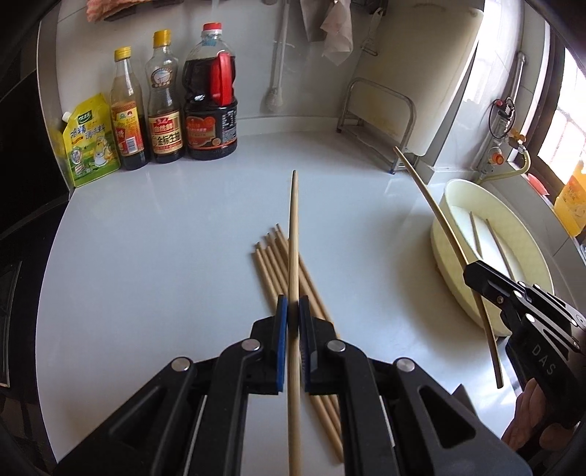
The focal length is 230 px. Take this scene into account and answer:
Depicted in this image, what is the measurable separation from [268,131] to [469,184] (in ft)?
1.47

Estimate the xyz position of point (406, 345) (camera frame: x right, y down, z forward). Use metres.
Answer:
(0.122, 0.106, 0.199)

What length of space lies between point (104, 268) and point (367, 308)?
318mm

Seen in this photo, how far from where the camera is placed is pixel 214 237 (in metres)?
0.26

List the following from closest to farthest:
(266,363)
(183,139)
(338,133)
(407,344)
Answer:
(266,363)
(407,344)
(183,139)
(338,133)

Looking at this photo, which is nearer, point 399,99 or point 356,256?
point 356,256

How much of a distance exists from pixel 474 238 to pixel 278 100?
47.8 centimetres

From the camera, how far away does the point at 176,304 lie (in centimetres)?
20.0

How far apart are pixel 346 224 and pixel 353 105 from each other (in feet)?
1.21

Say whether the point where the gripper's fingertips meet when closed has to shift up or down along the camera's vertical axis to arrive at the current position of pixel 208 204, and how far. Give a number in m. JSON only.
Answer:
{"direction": "up", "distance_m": 0.092}

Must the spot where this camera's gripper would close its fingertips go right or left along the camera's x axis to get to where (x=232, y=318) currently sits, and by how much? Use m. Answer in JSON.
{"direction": "left", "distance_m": 0.056}

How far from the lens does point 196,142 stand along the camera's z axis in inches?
13.63

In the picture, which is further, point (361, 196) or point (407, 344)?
point (361, 196)

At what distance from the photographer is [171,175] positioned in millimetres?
336

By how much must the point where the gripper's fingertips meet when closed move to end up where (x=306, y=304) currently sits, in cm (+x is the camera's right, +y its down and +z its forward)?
(0.7, -0.5, -1.9)

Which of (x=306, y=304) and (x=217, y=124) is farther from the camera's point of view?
(x=217, y=124)

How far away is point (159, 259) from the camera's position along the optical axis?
0.23m

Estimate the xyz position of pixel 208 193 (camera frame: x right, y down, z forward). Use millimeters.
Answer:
(-126, -78, 313)

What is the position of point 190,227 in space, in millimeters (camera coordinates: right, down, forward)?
(-130, -22, 266)

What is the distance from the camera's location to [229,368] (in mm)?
65

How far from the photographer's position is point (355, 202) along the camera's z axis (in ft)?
1.12

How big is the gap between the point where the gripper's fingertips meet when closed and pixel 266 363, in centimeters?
5.8

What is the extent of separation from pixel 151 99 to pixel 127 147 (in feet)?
0.33

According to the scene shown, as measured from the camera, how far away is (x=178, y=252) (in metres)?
0.24

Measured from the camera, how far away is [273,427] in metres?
0.14

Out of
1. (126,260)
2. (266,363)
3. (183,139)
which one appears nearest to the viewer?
(266,363)

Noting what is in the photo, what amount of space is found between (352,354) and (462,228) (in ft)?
1.20
